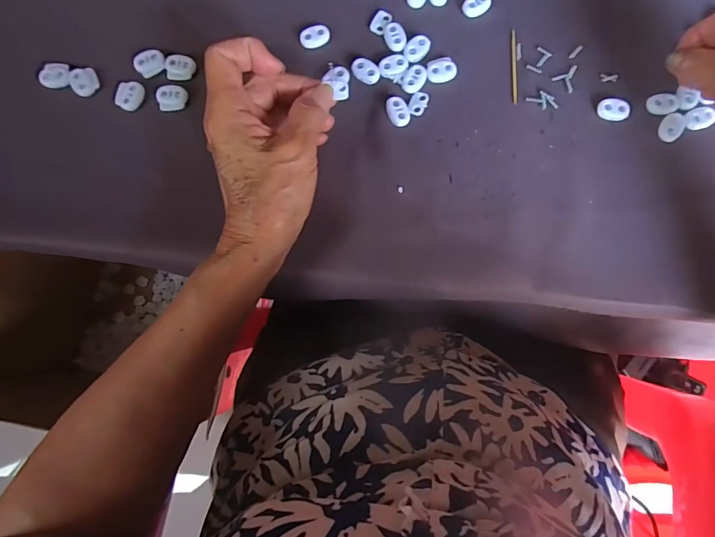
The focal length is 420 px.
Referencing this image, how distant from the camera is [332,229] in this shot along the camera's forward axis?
0.30 metres

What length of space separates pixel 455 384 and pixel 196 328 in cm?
17.1

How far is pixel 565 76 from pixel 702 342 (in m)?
0.25

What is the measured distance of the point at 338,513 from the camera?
0.20 meters

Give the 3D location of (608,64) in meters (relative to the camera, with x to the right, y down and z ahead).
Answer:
(0.191, -0.154, 0.302)

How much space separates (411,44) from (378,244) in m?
0.16

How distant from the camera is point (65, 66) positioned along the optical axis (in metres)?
0.34

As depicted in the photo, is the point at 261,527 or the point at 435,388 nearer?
the point at 261,527

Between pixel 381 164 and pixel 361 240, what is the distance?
5.8 cm

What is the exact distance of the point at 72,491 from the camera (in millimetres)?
249

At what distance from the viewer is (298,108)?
26.2 centimetres

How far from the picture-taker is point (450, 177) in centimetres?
30.1

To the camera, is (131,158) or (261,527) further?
(131,158)

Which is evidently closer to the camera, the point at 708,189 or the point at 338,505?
the point at 338,505

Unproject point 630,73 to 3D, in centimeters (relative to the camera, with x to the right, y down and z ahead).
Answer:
(20.6, -14.7, 29.9)

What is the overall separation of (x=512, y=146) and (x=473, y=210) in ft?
0.19

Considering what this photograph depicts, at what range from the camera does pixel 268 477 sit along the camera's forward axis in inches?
10.79

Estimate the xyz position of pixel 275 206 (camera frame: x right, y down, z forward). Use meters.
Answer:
(-0.048, -0.036, 0.250)

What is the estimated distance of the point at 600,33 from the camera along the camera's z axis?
1.007 ft

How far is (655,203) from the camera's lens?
0.937 feet

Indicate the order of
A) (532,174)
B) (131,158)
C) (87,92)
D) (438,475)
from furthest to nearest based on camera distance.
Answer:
(131,158), (87,92), (532,174), (438,475)

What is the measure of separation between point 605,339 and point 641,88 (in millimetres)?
207

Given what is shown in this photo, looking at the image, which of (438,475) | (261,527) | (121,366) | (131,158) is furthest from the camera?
(131,158)
